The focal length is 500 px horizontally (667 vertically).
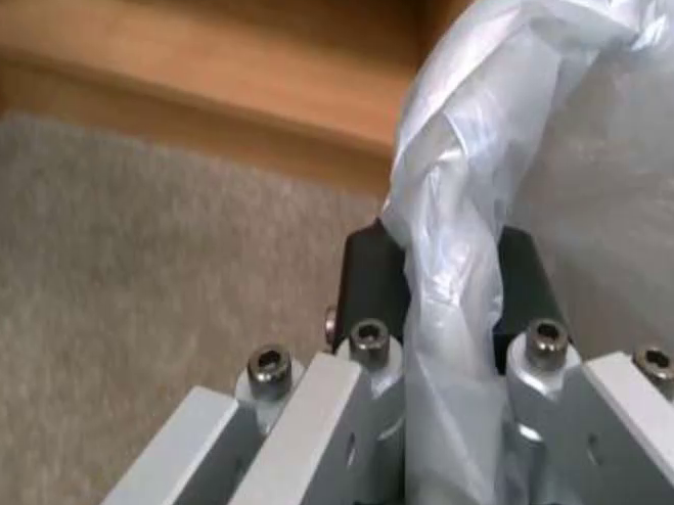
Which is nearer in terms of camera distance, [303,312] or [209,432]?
[209,432]

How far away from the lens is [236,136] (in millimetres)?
451

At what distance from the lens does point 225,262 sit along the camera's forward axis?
0.43 metres

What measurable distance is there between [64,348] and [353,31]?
12.77 inches

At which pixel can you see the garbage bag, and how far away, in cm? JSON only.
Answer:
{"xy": [451, 253], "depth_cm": 10.3}

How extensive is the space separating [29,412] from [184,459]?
34.3 centimetres

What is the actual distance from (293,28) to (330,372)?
429mm

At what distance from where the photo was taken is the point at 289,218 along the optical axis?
0.46 metres

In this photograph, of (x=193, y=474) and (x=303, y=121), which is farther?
(x=303, y=121)

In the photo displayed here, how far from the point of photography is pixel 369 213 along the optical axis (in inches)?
18.92

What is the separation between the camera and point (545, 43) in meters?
0.11

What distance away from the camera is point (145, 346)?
395mm

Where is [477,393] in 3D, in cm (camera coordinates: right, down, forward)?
(2.7, 2.0, 9.5)

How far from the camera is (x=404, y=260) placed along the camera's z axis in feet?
0.40

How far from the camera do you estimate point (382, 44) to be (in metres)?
0.49

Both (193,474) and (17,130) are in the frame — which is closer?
(193,474)

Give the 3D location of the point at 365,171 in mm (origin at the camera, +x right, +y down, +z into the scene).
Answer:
(28, -57, 462)

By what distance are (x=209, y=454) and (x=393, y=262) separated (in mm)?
56
